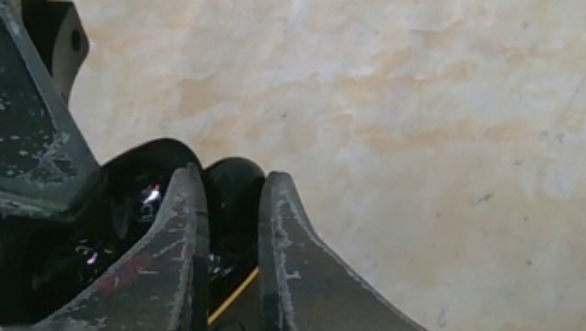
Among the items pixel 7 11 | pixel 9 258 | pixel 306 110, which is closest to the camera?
pixel 9 258

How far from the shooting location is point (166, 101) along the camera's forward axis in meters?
0.45

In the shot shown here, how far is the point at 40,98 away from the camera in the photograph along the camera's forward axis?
0.16 meters

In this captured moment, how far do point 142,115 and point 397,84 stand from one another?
0.560ft

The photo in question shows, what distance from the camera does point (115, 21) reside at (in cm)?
51.6

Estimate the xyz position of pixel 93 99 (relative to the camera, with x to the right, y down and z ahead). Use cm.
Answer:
(-13.4, -4.4, 48.9)

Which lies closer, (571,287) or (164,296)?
(164,296)

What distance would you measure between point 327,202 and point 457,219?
0.07m

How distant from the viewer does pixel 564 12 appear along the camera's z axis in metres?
0.33

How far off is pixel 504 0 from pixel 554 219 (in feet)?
0.37

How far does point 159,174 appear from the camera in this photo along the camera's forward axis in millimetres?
161

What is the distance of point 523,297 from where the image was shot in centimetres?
28.9

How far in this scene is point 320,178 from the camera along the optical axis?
362mm

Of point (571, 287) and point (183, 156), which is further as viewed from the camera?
point (571, 287)

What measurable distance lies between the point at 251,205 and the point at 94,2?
0.45 m

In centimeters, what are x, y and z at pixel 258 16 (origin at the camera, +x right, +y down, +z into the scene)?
(-2.1, -9.0, 43.8)

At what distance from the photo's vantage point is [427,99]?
349mm

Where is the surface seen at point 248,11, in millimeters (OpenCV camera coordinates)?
(-27, -95, 445)

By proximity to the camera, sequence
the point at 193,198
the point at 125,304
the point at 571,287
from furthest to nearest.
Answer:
the point at 571,287 → the point at 193,198 → the point at 125,304

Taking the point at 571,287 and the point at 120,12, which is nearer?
the point at 571,287

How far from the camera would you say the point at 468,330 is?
294mm

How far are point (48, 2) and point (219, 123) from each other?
179 millimetres

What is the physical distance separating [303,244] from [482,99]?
0.805 feet
